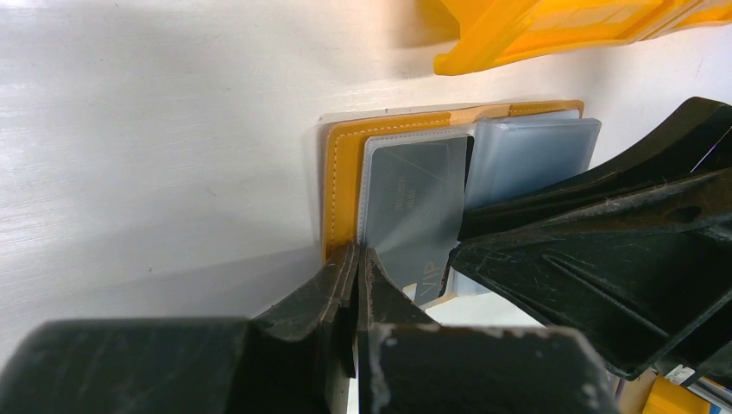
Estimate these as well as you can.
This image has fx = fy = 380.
- How far past the fingertips, in the pointing direction, is the grey credit card near (413, 206)? No need to be exact. Spell it out.
- nineteen millimetres
- Left or right of the gripper: the grey credit card near (413, 206)?
- right
